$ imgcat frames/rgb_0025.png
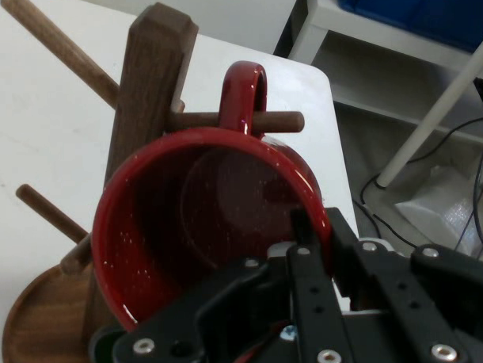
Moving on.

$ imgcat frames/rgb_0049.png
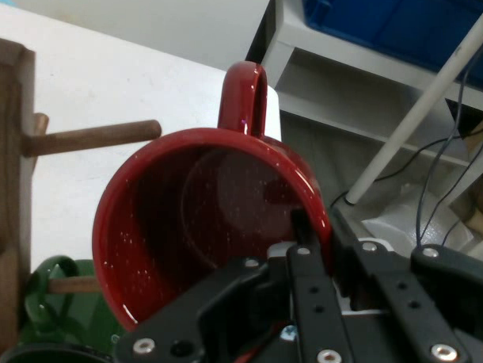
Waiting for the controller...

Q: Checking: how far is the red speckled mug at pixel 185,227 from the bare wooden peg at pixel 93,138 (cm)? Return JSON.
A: {"answer_cm": 6.5}
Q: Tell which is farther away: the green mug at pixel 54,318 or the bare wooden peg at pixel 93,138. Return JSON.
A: {"answer": "green mug"}
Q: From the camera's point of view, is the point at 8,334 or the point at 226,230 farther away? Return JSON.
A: {"answer": "point at 8,334"}
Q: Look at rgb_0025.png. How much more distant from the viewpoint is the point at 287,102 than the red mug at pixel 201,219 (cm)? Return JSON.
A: {"answer_cm": 44.3}
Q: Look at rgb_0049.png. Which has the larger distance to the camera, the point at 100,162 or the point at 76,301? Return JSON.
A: {"answer": "point at 100,162"}
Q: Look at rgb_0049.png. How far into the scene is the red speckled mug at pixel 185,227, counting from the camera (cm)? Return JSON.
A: {"answer_cm": 25.1}
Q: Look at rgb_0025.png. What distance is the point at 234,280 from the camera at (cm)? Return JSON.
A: {"answer_cm": 13.8}
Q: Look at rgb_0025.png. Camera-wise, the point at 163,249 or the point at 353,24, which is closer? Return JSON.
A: {"answer": "point at 163,249"}
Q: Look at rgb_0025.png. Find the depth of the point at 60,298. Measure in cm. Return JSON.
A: {"answer_cm": 40.2}
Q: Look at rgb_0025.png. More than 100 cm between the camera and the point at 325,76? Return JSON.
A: {"answer": false}
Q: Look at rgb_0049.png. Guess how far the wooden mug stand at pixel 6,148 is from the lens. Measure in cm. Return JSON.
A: {"answer_cm": 22.0}
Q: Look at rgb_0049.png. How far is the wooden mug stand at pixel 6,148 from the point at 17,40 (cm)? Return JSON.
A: {"answer_cm": 49.0}
